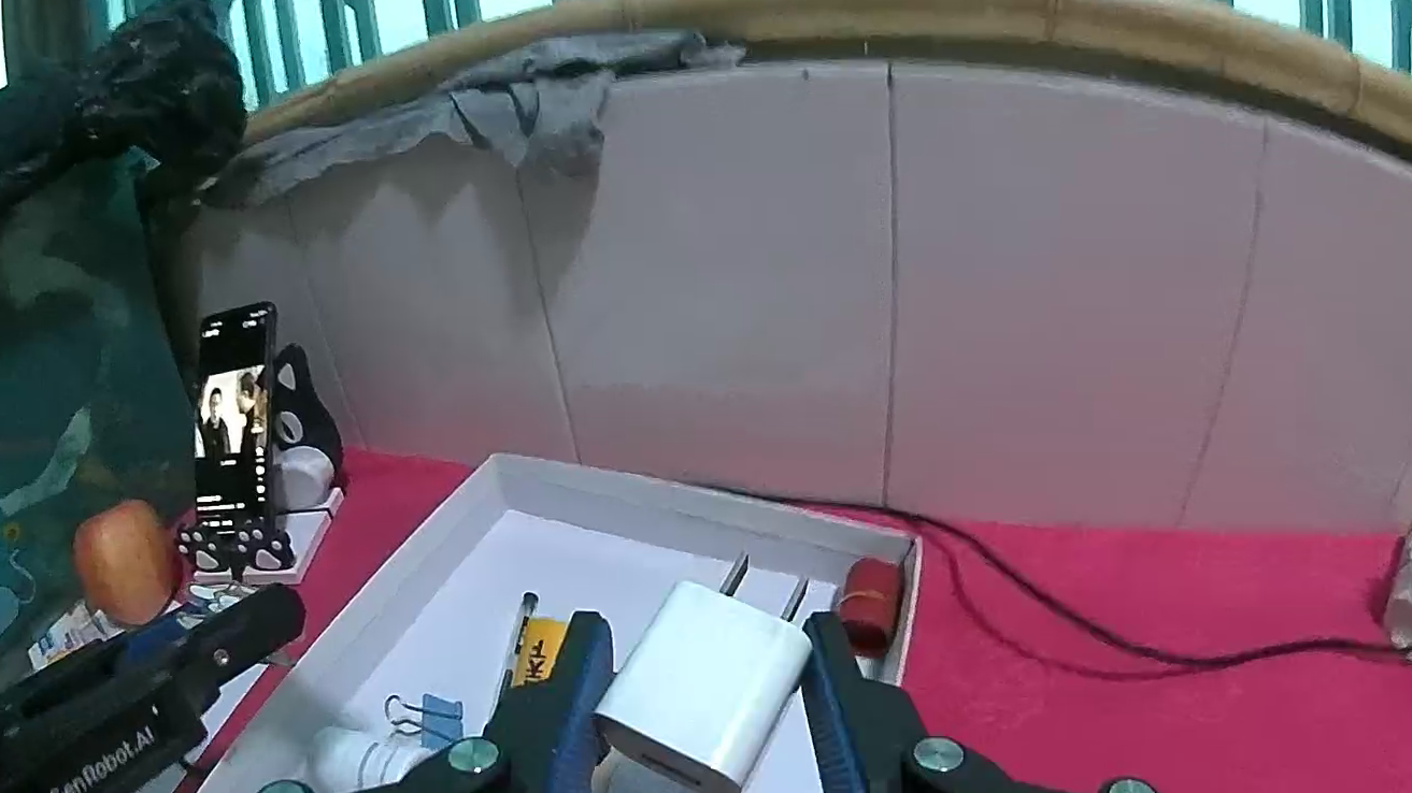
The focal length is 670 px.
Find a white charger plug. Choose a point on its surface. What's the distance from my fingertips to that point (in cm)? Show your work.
Where the fingertips would meet: pixel (709, 639), depth ≈ 12.9 cm
White charger plug: pixel (696, 703), depth ≈ 9.7 cm
Forward = object depth − fingertip depth = 9.7 − 12.9 = -3.2 cm
Right of the fingertips ≈ -0.2 cm
Down from the fingertips ≈ 0.1 cm
Total distance = √(forward² + right² + down²) = √((-3.2)² + (-0.2)² + 0.1²) = 3.2 cm
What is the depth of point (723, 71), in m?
0.277
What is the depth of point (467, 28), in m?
0.314
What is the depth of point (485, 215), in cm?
34.5
